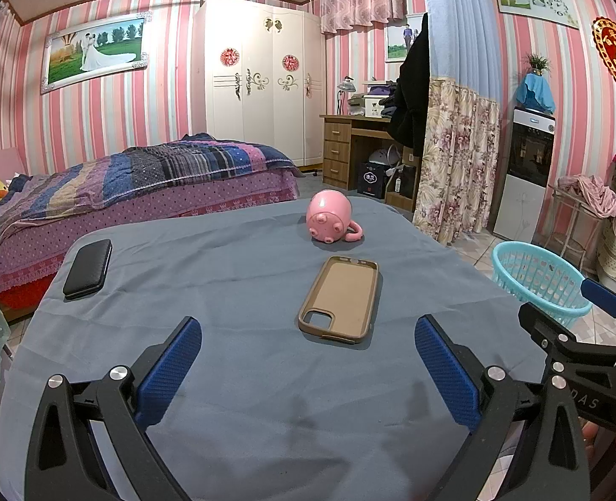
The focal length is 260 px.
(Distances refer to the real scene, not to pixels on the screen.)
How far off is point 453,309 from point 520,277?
351 millimetres

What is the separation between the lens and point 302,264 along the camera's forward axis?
0.383 meters

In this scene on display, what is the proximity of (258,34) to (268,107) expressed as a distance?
35.99 inches

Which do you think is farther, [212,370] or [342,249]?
[342,249]

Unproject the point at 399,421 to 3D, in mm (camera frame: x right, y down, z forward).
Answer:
(77, 143, 175)

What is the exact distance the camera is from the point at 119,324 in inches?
9.90

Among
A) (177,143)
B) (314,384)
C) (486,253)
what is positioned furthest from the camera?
(177,143)

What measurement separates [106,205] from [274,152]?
923 mm

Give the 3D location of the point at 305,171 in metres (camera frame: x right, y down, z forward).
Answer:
(-0.036, -0.988, 3.177)

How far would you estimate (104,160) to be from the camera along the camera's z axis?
5.315ft

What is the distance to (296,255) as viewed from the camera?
16.01 inches

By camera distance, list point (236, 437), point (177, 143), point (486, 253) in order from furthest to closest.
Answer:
point (177, 143), point (486, 253), point (236, 437)

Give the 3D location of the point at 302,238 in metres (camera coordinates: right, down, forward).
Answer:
(-0.010, -0.021, 0.454)

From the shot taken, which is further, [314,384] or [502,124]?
[502,124]

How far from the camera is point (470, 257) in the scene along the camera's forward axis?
4.540 ft

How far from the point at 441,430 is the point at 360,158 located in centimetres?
252.9

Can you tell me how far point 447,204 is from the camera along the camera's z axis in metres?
1.274

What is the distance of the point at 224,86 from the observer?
2.180 meters

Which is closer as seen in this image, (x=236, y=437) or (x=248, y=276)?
(x=236, y=437)

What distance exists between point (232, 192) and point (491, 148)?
162.3cm

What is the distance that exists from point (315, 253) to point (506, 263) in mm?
430

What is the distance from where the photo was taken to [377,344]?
0.253 m

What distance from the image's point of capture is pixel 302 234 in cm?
46.8
